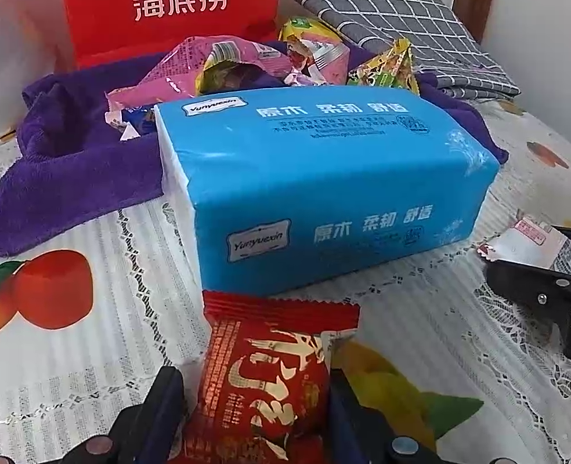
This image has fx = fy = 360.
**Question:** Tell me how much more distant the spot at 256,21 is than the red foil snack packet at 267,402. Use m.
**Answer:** 0.256

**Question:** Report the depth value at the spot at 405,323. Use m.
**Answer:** 0.145

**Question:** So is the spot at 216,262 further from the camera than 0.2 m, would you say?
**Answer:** no

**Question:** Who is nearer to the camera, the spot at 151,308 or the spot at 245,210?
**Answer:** spot at 245,210

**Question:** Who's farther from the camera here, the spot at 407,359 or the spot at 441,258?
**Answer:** spot at 441,258

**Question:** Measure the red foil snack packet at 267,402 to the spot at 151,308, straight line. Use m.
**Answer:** 0.071

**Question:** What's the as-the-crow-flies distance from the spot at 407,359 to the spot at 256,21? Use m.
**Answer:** 0.367

